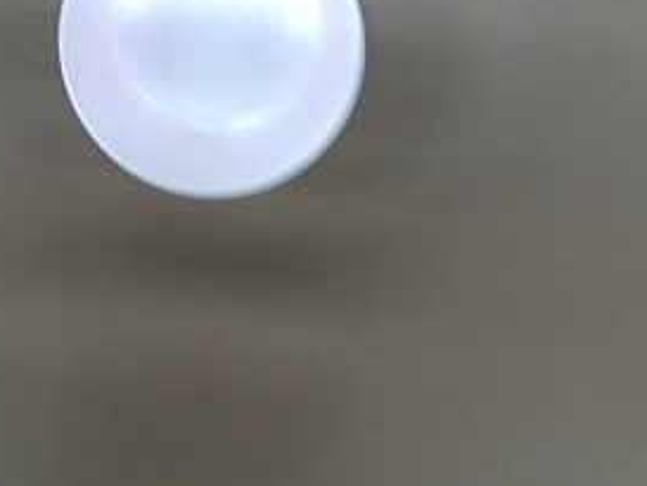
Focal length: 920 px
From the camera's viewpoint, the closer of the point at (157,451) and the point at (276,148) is the point at (276,148).
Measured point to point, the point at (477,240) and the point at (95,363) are 19.6 cm apart.
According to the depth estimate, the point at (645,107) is 42.0 cm from the camera.
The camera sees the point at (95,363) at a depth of 45.4 cm.
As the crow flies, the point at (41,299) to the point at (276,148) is 14.2 cm.
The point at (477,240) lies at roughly 44.1 cm from the camera.
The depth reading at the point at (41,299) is 43.9 cm.
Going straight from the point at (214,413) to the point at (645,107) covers 25.2 cm.
